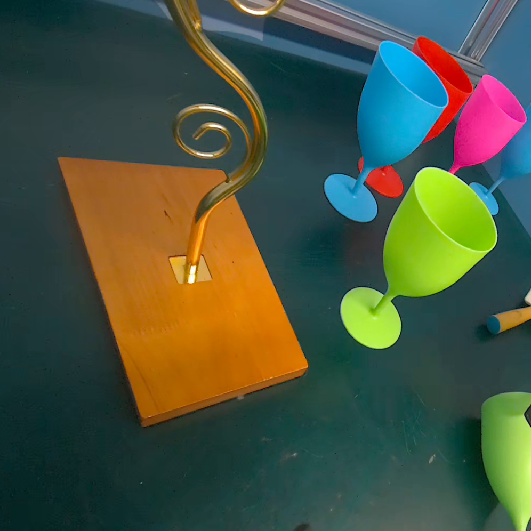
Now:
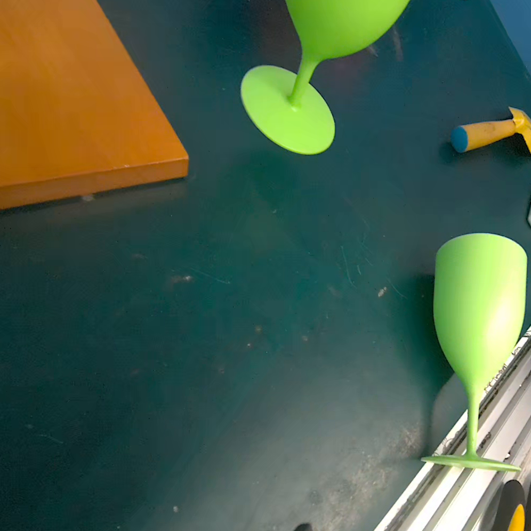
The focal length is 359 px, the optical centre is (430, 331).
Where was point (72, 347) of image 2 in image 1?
[217, 514]
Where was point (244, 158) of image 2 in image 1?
[339, 356]
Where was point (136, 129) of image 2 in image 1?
[279, 350]
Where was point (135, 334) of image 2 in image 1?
[257, 502]
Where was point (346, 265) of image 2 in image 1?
[404, 437]
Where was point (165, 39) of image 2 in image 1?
[298, 279]
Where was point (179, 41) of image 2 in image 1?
[306, 279]
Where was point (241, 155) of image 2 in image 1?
[336, 354]
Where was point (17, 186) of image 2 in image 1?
[210, 398]
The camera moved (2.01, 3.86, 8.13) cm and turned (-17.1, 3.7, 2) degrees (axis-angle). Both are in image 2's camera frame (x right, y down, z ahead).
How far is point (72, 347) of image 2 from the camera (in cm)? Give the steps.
Match in image 1: (217, 514)
Lens distortion: small, but non-square pixels can throw off triangulation
Depth ≈ 18.1 cm
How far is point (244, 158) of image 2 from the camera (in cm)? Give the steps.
Match in image 1: (339, 356)
Lens distortion: small, but non-square pixels can throw off triangulation
Depth ≈ 25.9 cm
